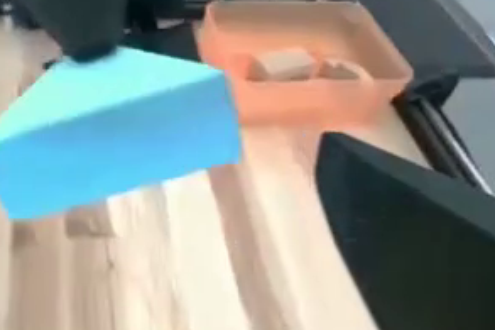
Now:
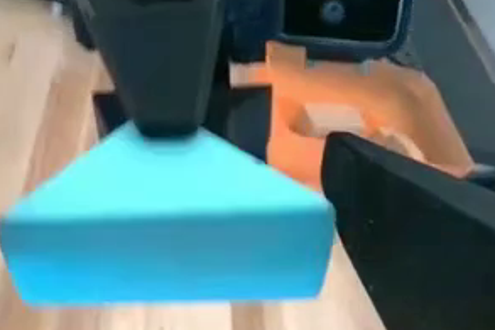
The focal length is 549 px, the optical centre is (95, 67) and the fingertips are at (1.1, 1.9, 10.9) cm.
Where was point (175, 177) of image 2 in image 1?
[108, 82]
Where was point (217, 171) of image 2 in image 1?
[139, 70]
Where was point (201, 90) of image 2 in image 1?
[112, 15]
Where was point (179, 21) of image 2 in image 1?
out of view
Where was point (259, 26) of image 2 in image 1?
out of view
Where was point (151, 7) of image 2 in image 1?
out of view
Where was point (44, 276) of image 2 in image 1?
[23, 186]
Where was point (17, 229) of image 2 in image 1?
out of view
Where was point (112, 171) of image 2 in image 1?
[58, 90]
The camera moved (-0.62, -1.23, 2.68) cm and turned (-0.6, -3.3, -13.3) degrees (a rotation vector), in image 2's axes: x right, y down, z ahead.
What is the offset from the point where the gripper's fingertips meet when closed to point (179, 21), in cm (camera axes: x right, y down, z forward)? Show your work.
Same point in image 1: out of view, so can't triangulate
Depth by eye: about 12.4 cm
Right of the camera = (x - centre x) * depth / focal length = (179 - 95) * 12.4 / 549 = 1.9 cm
Down from the camera = (y - centre y) * depth / focal length = (21 - 67) * 12.4 / 549 = -1.0 cm
From the fingertips = (right, down, depth) - fingertips = (1.9, -1.0, 12.4) - (1.1, 1.9, 10.9) = (0.8, -2.9, 1.5) cm
Between the fingers? no
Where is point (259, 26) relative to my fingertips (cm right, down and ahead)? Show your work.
Same point in image 1: out of view, so can't triangulate
Depth by eye: about 18.8 cm
Right of the camera = (x - centre x) * depth / focal length = (259 - 95) * 18.8 / 549 = 5.6 cm
Down from the camera = (y - centre y) * depth / focal length = (26 - 67) * 18.8 / 549 = -1.4 cm
From the fingertips = (right, down, depth) - fingertips = (5.6, -1.4, 18.8) - (1.1, 1.9, 10.9) = (4.5, -3.3, 7.9) cm
Between the fingers? no
